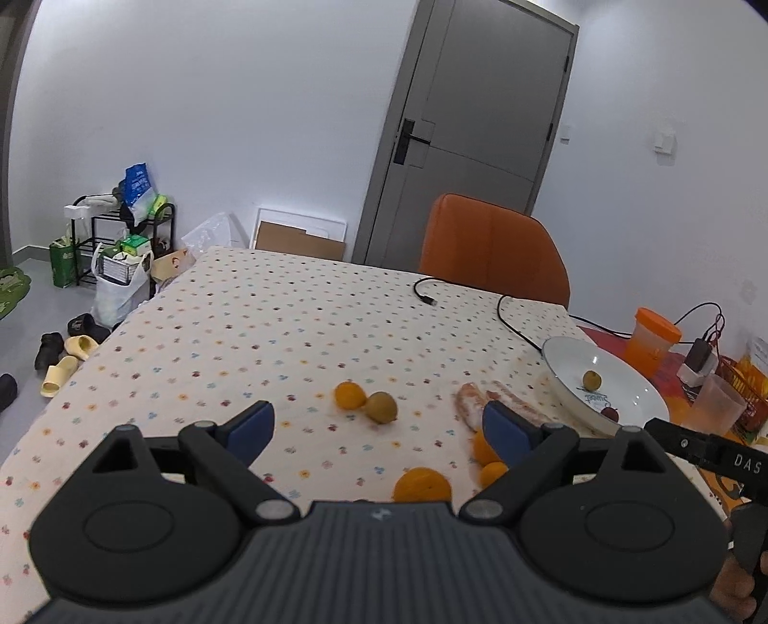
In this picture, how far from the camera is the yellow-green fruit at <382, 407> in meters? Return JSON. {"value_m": 0.292}
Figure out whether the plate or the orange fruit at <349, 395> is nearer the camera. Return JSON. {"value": "orange fruit"}
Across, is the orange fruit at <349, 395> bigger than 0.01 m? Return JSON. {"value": true}
